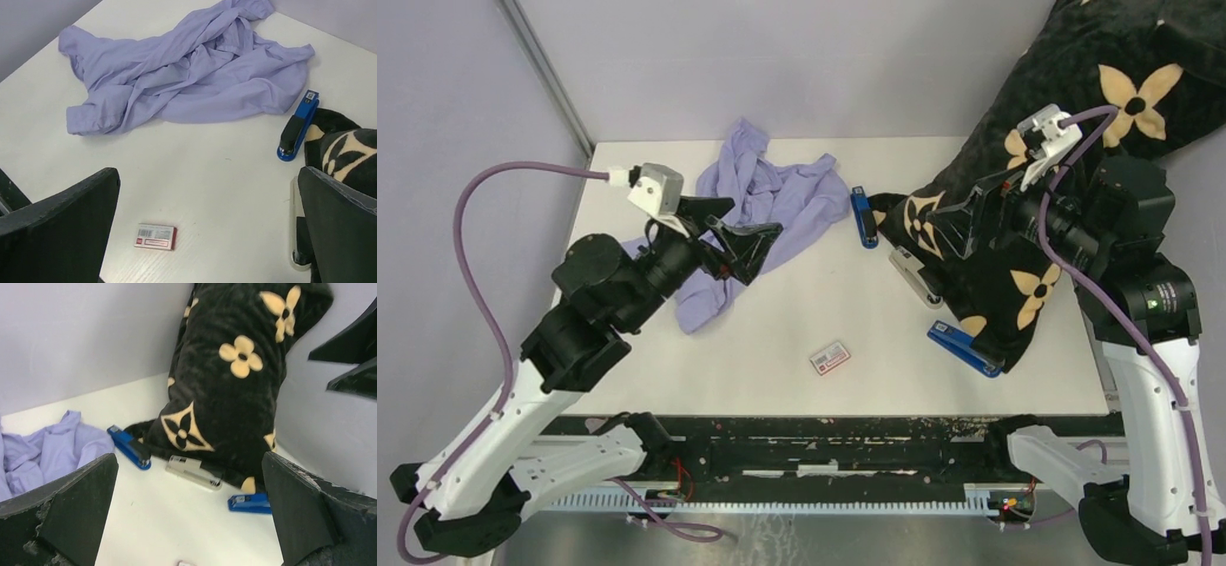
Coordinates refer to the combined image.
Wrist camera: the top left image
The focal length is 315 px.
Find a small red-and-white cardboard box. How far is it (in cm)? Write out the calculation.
Location: (155, 236)
Endpoints: (137, 234), (175, 238)
Span in pixels = √((175 - 137)² + (238 - 234)²) = 38 px
True span ≈ 7.1 cm
Distance = focal length × true span / span in pixels = 315 × 7.1 / 38 = 58.9 cm
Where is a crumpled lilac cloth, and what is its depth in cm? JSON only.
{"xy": [196, 71], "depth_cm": 65.5}
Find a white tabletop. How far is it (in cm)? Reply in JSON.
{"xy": [217, 179], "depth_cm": 59.6}
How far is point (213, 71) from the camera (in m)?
0.67
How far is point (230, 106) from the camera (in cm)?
63.4
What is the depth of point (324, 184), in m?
0.12
